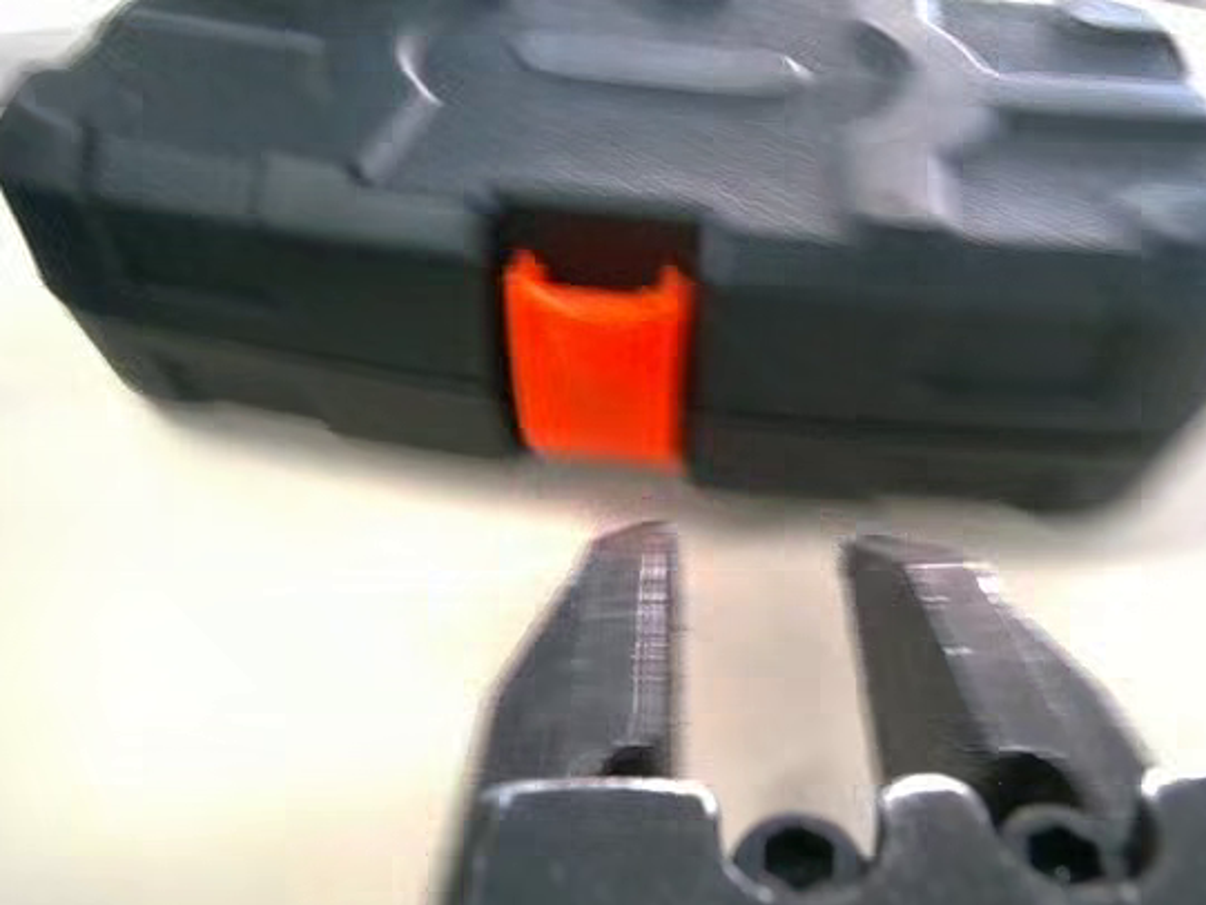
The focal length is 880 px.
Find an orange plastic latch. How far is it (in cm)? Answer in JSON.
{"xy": [596, 355], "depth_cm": 13.3}
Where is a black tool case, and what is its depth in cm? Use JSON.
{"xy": [964, 239], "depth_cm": 12.6}
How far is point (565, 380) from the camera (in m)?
0.14
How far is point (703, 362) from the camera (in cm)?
13.5
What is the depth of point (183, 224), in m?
0.13
